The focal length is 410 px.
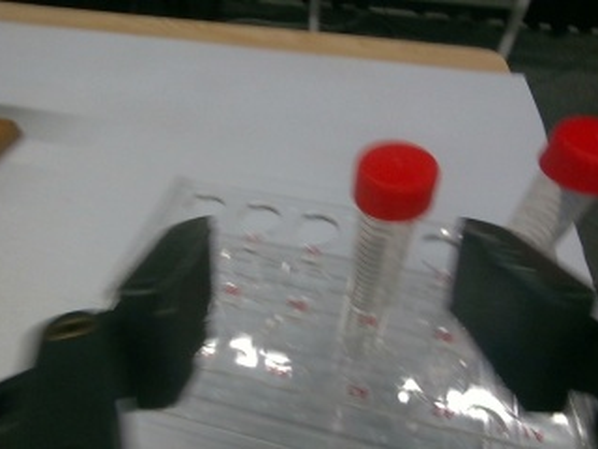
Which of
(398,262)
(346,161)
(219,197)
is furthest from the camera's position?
(346,161)

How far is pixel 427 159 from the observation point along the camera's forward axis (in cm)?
10.0

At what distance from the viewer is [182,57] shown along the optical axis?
40.8 centimetres

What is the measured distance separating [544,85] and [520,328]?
187.4cm

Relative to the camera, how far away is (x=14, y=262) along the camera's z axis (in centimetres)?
23.5

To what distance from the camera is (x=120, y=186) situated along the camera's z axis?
0.920 feet

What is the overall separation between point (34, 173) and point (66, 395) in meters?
0.29

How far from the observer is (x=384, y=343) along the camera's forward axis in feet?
0.66

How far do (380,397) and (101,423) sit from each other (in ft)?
0.52

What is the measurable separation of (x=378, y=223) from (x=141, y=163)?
9.49 inches

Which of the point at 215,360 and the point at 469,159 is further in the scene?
the point at 469,159

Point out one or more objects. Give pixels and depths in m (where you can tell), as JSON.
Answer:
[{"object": "red-capped tube", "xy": [387, 232], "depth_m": 0.106}, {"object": "clear rack", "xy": [271, 356]}]

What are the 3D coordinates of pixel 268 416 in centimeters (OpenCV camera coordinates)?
(-1.4, 8.4, 17.8)

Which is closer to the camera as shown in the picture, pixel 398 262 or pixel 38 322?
pixel 398 262

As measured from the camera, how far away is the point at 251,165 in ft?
0.97

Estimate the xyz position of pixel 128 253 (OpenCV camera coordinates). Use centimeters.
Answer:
(-10.2, 1.7, 24.1)

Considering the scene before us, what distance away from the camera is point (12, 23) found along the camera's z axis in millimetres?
463

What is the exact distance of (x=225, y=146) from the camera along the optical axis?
0.31 metres
